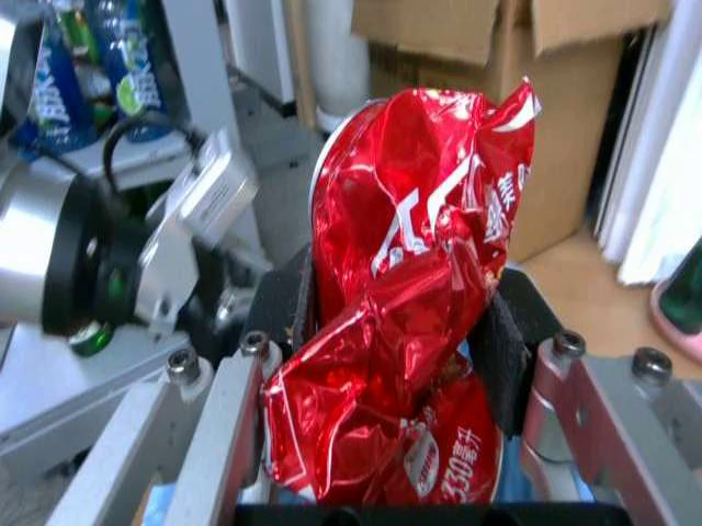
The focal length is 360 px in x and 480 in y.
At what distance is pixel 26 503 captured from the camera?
0.56 m

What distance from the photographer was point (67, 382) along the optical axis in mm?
632

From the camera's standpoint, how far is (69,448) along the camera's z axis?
0.57 metres

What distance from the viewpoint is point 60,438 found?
1.865 ft

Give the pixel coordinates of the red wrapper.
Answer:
(411,296)

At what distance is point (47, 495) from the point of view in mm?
575

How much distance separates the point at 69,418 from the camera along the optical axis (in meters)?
0.59

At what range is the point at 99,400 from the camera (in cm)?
61.3
